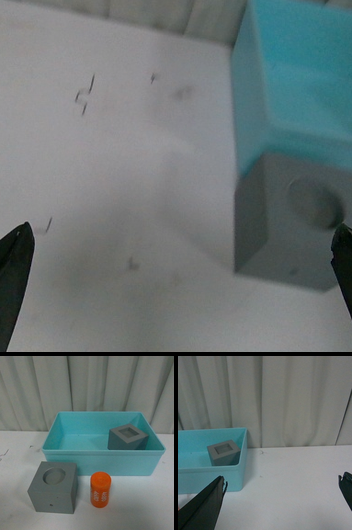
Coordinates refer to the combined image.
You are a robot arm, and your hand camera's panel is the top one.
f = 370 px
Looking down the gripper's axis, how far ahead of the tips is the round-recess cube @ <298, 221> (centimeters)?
15.1
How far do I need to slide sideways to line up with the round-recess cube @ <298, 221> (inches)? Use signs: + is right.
+4.7
